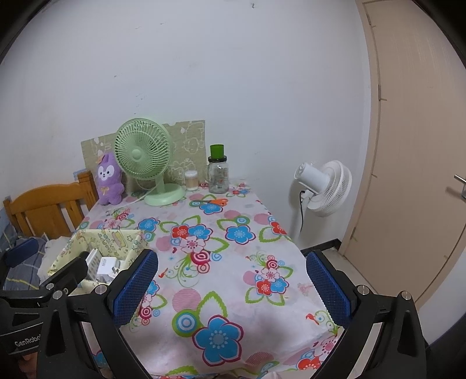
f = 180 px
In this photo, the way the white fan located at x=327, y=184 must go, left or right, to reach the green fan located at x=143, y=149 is left.
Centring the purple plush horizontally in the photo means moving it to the right.
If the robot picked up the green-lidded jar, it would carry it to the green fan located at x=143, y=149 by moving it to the left in the frame.
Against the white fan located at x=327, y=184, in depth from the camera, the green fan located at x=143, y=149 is closer.
